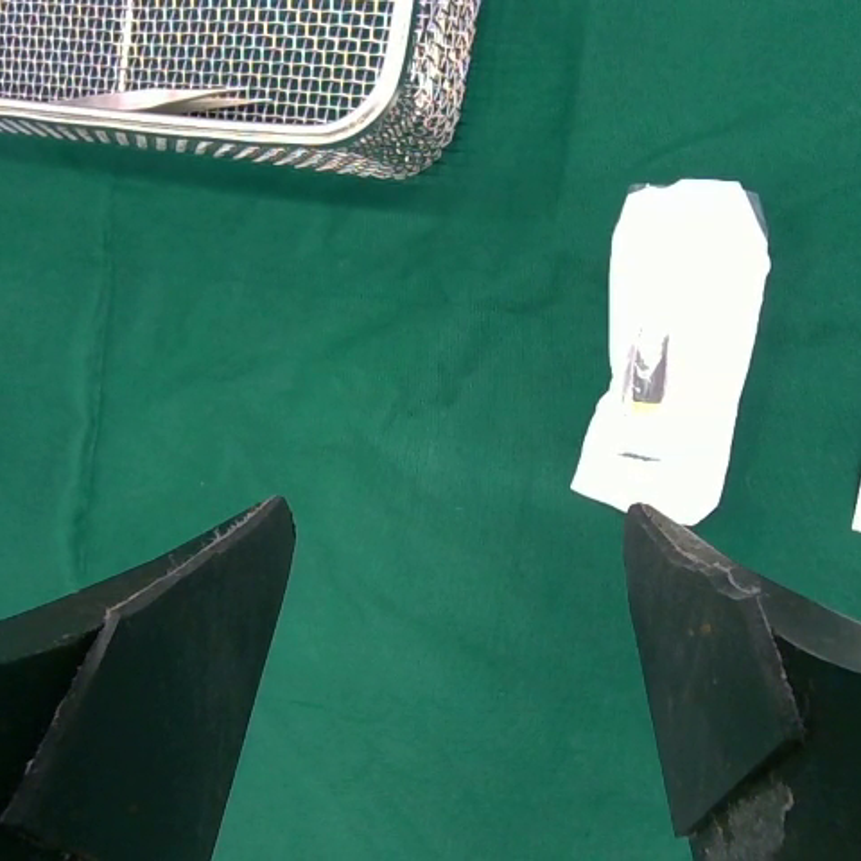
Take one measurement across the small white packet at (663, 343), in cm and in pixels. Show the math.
Physical size: about 4.8 cm
Endpoints: (610, 332), (749, 361)
Size in the image = sqrt((749 - 610)^2 + (361 - 332)^2) = 142 px
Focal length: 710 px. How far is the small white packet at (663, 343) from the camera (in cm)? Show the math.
Distance = focal length * physical size / size in the image = 710 * 4.8 / 142 = 24.0 cm
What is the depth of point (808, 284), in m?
0.232
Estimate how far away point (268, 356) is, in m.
0.306
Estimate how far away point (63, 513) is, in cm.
35.4
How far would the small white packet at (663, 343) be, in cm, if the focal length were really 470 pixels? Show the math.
Distance = focal length * physical size / size in the image = 470 * 4.8 / 142 = 15.9 cm
